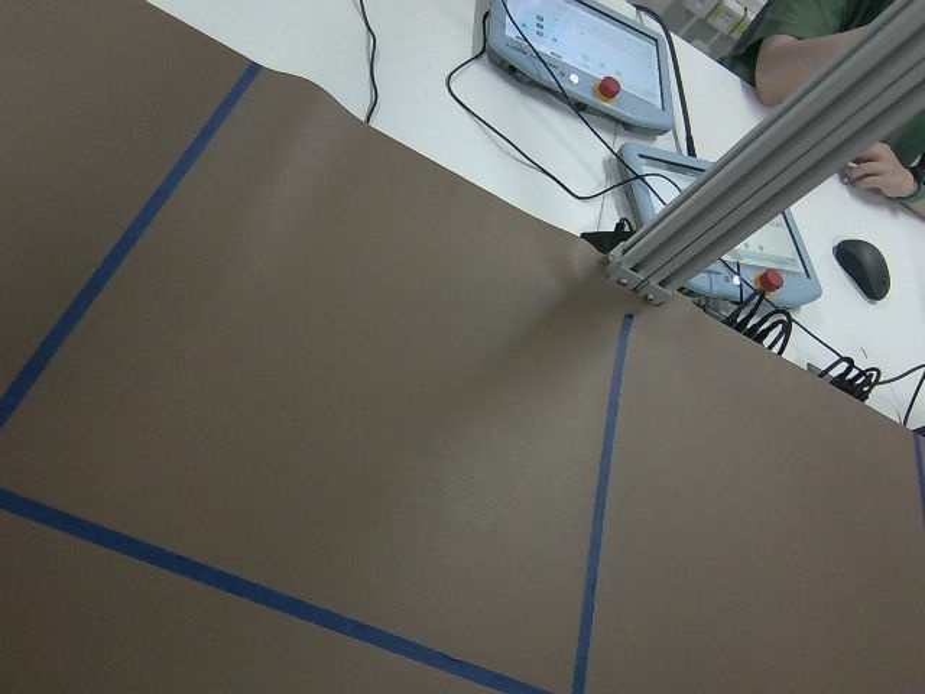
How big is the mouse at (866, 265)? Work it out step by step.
Physical size ~ 10.0 cm
Endpoints: (846, 241), (887, 291)
Apparent size = sqrt((887 - 846)**2 + (291 - 241)**2) = 65 px
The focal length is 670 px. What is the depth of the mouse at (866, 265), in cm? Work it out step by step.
Distance from the camera = focal length * physical size / apparent size = 670 * 10.0 / 65 = 103.1 cm
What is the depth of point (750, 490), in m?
0.611
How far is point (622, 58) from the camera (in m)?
0.987
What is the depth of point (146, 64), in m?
0.528
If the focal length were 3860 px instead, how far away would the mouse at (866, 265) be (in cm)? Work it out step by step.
Distance from the camera = focal length * physical size / apparent size = 3860 * 10.0 / 65 = 593.8 cm
